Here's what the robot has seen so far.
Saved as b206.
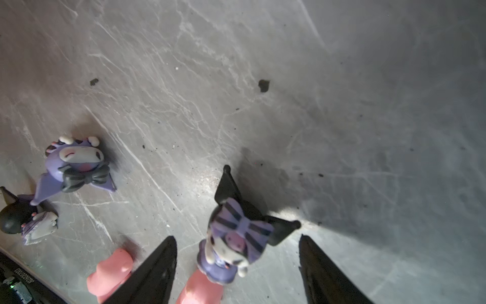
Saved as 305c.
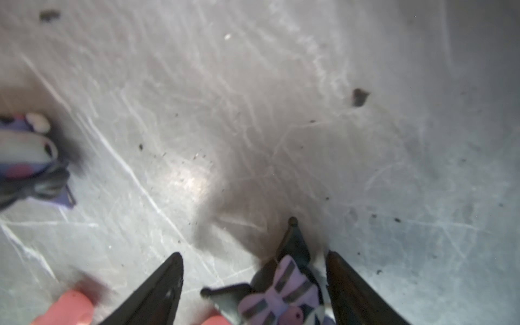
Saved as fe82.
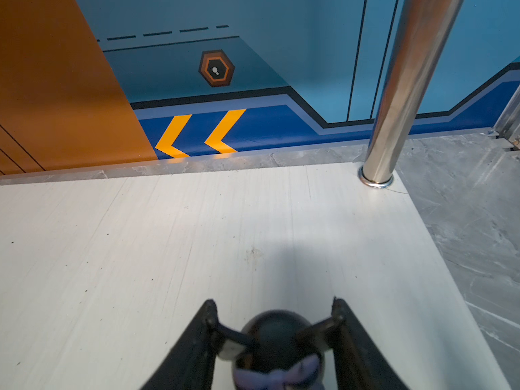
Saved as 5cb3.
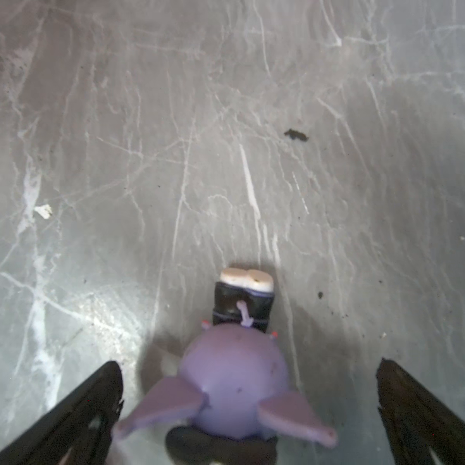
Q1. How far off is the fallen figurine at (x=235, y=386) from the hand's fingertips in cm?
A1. Approximately 2.4 centimetres.

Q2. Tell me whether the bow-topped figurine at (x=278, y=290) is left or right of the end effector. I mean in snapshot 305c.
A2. Right.

